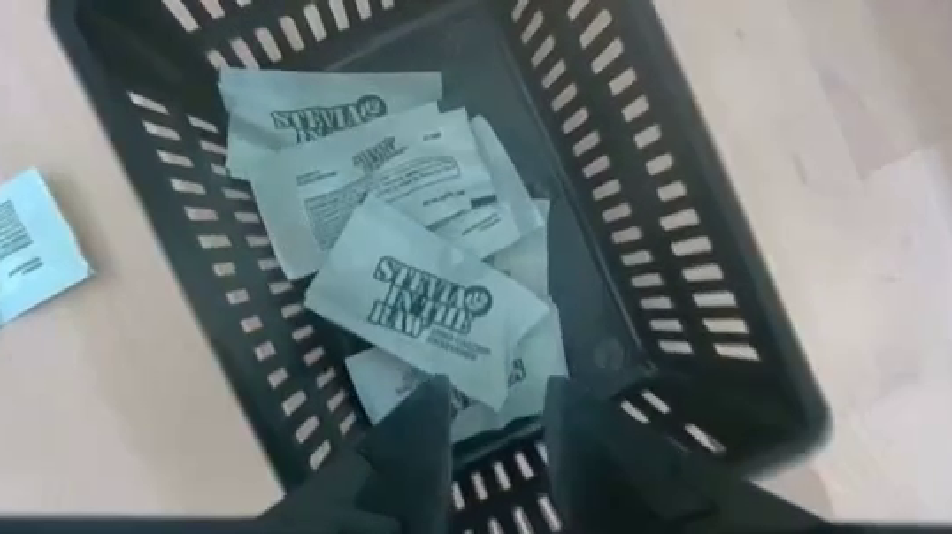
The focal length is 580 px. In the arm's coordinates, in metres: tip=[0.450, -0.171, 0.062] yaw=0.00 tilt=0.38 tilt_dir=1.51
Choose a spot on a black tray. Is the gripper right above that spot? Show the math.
Black tray: at (671, 250)
Where the gripper would land: (468, 386)
Gap right in the image ≈ 0.048 m
Gap up in the image ≈ 0.036 m
Image right, in the arm's axes = (cos(yaw), sin(yaw)) = (cos(0.00), sin(0.00)) = (1.000, 0.000)
Image up, in the arm's axes = (-sin(yaw), cos(yaw)) = (0.000, 1.000)
Move = gap right * image right + gap up * image up = 0.048 * (1.000, 0.000) + 0.036 * (0.000, 1.000) = (0.048, 0.036) m
New position = tip + move = (0.450, -0.171) + (0.048, 0.036) = (0.498, -0.135) m
Distance to move = sqrt(0.048^2 + 0.036^2) = 0.060 m
Lined up (within 0.02 m)? 0.060 >= 0.02, so no
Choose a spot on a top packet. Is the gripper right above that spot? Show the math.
Top packet: at (429, 306)
Where the gripper would land: (468, 386)
Gap right in the image ≈ -0.012 m
Gap up in the image ≈ 0.022 m
Image right, in the arm's axes = (cos(yaw), sin(yaw)) = (cos(0.00), sin(0.00)) = (1.000, 0.000)
Image up, in the arm's axes = (-sin(yaw), cos(yaw)) = (0.000, 1.000)
Move = gap right * image right + gap up * image up = -0.012 * (1.000, 0.000) + 0.022 * (0.000, 1.000) = (-0.012, 0.022) m
New position = tip + move = (0.450, -0.171) + (-0.012, 0.022) = (0.438, -0.149) m
Distance to move = sqrt((-0.012)^2 + 0.022^2) = 0.025 m
Lined up (within 0.02 m)? 0.025 >= 0.02, so no
